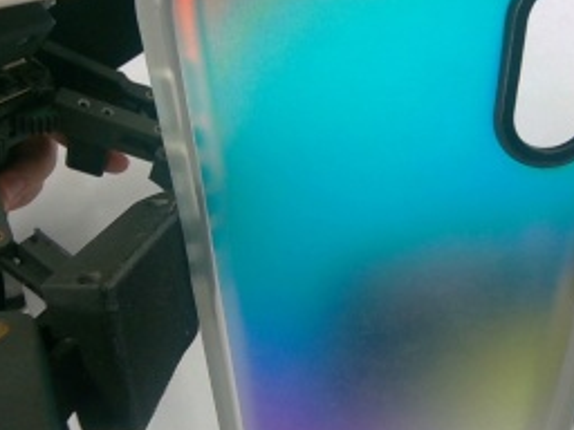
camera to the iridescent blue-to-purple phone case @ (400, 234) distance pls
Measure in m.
It's roughly 0.086m from the lens.
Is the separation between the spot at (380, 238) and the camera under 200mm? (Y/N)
Y
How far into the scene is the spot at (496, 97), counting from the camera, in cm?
7.4cm from the camera.
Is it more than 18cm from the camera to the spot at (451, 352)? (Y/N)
N
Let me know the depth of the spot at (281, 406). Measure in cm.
The camera is 10.5cm from the spot at (281, 406).
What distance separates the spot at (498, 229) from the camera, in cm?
Roughly 8.2cm.
